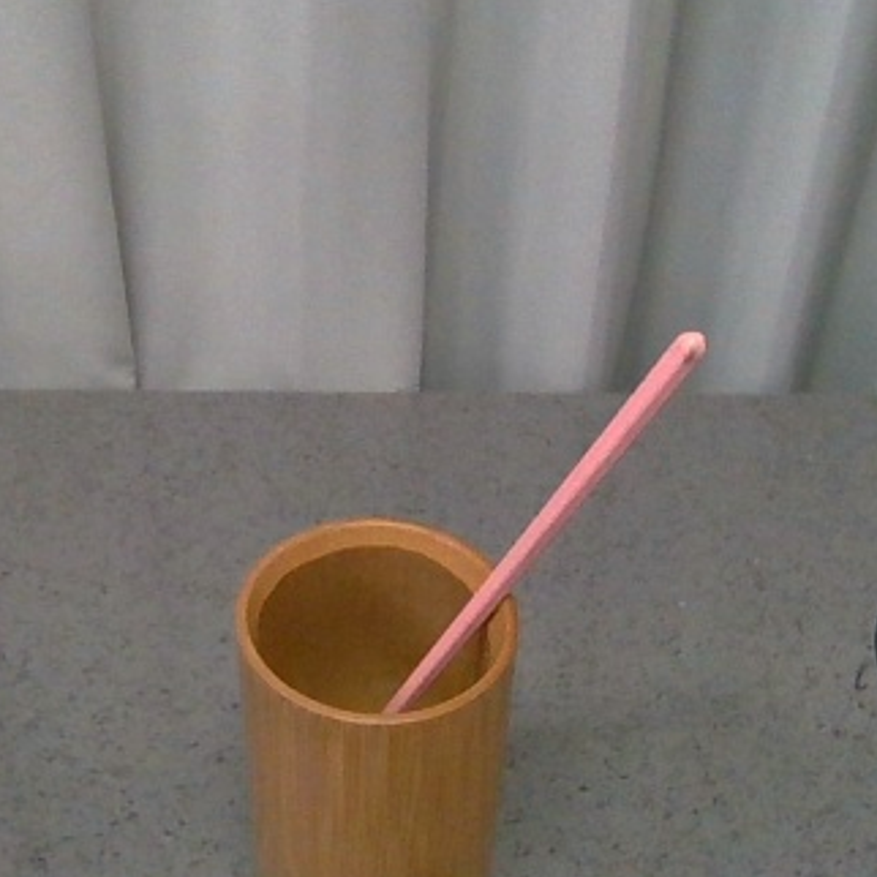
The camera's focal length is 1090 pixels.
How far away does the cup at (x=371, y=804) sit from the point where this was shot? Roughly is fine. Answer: approx. 29 centimetres
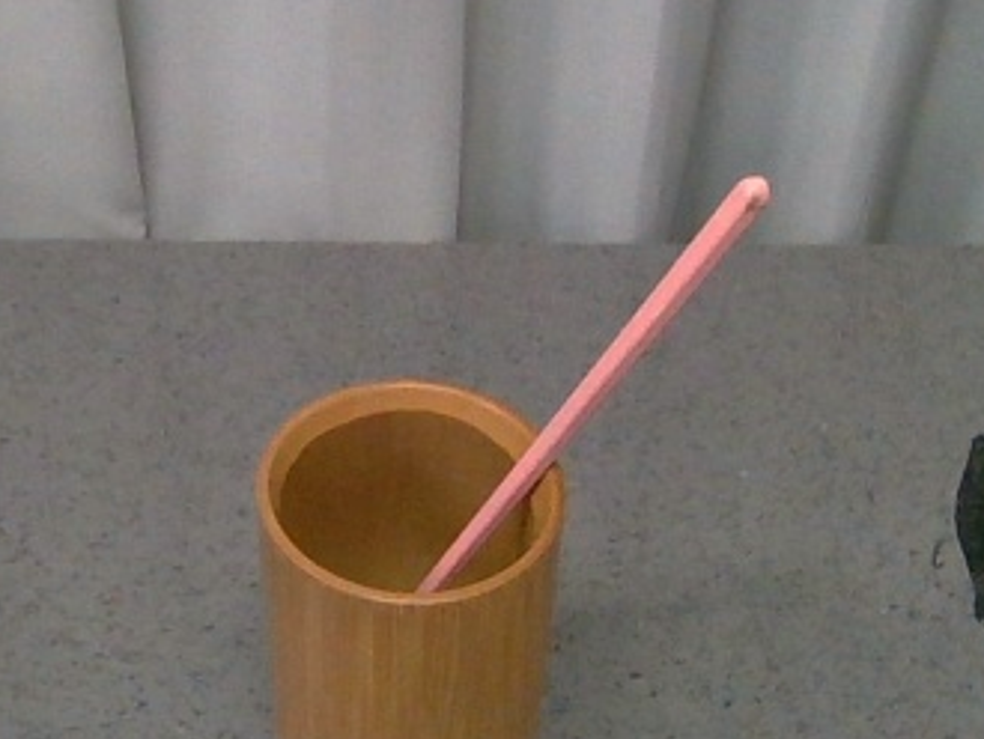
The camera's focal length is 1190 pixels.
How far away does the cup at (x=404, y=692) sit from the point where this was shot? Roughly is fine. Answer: approx. 29 centimetres
